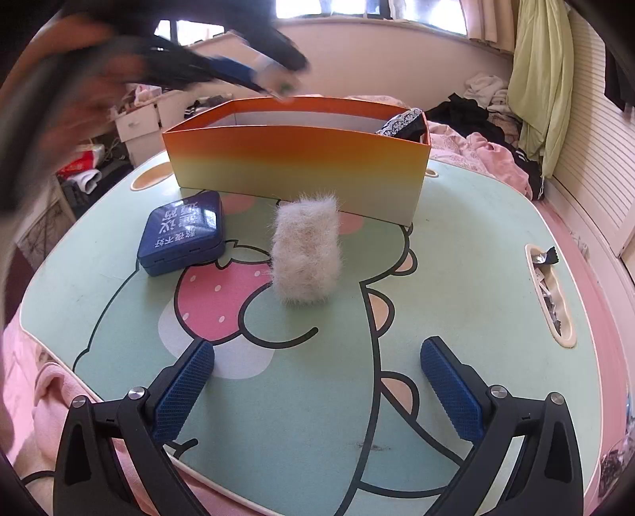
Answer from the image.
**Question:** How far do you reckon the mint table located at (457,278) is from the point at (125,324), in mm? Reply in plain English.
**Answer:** Straight-line distance, the mint table located at (457,278) to the point at (125,324): 247 mm.

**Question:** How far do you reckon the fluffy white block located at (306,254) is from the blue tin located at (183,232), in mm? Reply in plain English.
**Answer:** Straight-line distance, the fluffy white block located at (306,254) to the blue tin located at (183,232): 98 mm.

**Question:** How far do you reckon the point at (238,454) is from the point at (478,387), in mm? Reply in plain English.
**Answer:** Straight-line distance, the point at (238,454) to the point at (478,387): 110 mm.

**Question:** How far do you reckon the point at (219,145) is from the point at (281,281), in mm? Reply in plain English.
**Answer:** Straight-line distance, the point at (219,145) to the point at (281,281): 144 mm.

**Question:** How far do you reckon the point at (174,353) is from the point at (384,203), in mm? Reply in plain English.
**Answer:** Straight-line distance, the point at (174,353) to the point at (384,203): 183 mm.

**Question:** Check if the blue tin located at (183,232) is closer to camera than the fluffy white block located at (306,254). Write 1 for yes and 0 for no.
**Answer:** 0

